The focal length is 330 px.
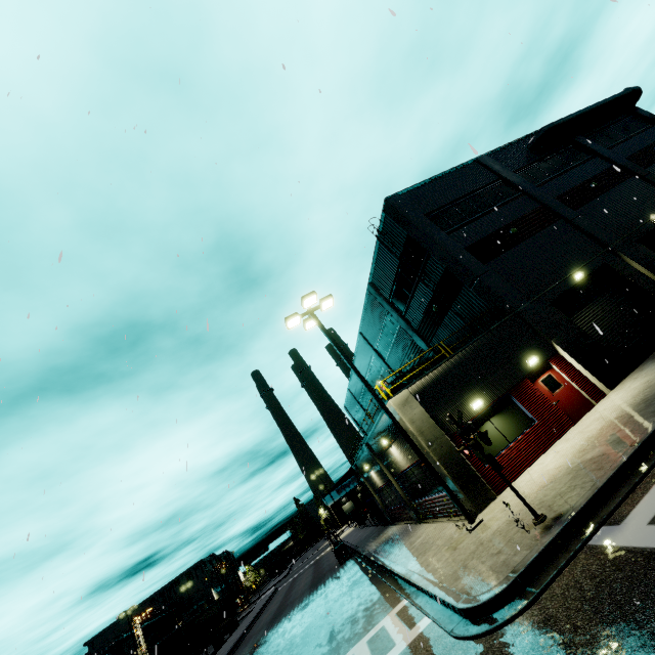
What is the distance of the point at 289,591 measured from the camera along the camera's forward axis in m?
36.3

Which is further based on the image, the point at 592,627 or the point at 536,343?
the point at 536,343

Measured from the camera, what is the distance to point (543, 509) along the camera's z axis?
799 cm

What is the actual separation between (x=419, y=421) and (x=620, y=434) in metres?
5.99

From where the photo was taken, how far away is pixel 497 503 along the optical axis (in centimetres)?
1098

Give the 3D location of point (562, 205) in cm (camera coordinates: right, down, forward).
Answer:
(1439, -749, 2006)

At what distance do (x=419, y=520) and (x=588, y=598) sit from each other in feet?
48.7

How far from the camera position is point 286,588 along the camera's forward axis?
41.2 m

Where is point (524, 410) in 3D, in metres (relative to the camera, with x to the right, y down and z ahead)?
(8.13, 3.44, 13.52)

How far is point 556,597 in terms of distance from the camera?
5.39 m

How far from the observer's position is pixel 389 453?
57.7 feet

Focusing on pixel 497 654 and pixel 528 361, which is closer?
pixel 497 654

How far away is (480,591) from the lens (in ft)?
21.7

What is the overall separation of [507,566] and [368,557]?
569 inches

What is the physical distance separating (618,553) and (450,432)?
767cm

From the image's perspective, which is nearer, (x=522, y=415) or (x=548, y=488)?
(x=548, y=488)

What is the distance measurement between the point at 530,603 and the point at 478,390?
9004 millimetres

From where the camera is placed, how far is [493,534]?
8.76m

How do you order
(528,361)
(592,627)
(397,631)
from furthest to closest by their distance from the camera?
(528,361)
(397,631)
(592,627)

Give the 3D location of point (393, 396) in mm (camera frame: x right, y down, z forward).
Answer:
(2699, 2825, 13391)

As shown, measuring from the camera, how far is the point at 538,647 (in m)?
4.70

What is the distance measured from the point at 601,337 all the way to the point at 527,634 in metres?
15.3

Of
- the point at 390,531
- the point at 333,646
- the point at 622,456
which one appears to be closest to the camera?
the point at 622,456
